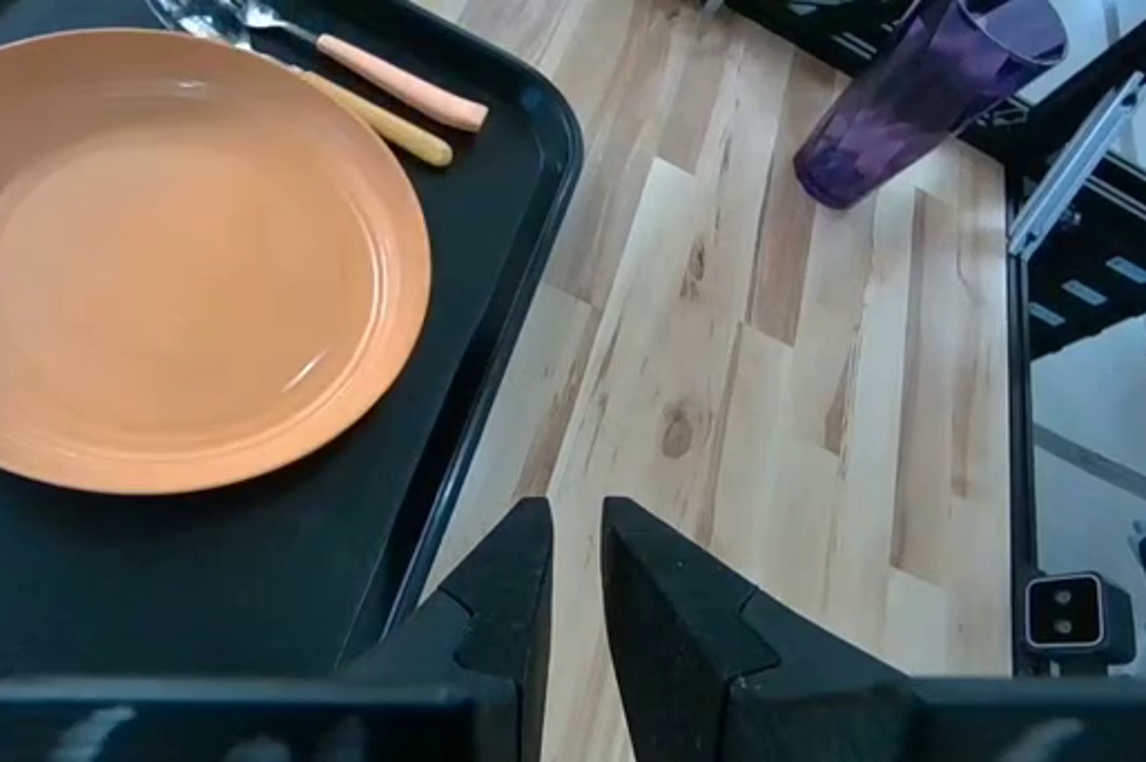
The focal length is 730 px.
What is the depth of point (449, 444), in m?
0.370
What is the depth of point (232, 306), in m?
0.361
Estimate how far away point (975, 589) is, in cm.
45.6
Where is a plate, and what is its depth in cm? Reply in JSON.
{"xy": [128, 235], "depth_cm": 35.8}
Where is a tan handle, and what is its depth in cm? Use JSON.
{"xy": [435, 101], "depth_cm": 44.5}
